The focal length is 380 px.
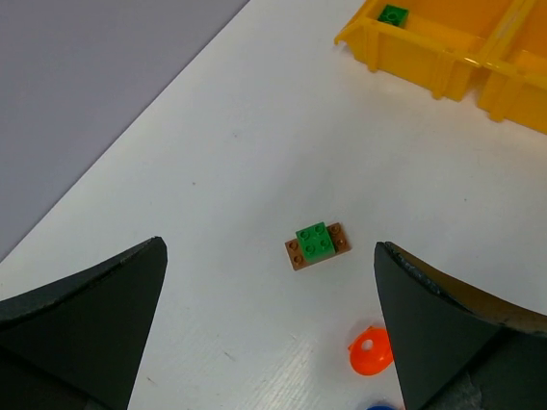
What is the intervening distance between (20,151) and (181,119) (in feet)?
0.629

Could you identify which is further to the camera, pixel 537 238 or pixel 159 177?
pixel 159 177

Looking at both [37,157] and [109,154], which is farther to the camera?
[109,154]

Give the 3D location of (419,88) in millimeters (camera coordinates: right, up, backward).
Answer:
(179, 144, -455)

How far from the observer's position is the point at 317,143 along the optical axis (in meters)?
0.456

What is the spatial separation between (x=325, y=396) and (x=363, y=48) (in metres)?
0.391

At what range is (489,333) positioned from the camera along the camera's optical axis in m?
0.066

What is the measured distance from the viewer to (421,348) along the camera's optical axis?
0.100m

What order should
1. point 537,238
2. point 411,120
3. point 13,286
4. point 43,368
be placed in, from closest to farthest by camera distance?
point 43,368, point 537,238, point 411,120, point 13,286

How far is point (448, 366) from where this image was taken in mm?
84

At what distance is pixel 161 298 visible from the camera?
16.73 inches

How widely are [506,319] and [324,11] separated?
1.815ft

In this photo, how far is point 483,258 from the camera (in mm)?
366

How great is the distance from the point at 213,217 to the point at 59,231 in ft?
0.689

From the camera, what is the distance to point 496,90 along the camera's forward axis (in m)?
0.386

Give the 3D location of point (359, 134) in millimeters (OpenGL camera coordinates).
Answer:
(104, 85, -449)

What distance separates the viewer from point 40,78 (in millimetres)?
413

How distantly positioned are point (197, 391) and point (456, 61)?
427 millimetres

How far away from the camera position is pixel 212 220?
0.448 m

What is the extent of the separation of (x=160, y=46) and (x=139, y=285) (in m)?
0.460

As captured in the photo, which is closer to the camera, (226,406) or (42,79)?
(226,406)

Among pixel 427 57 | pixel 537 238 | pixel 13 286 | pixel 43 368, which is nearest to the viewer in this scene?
pixel 43 368

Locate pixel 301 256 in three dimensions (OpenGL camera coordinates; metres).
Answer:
(0.030, -0.054, -0.397)
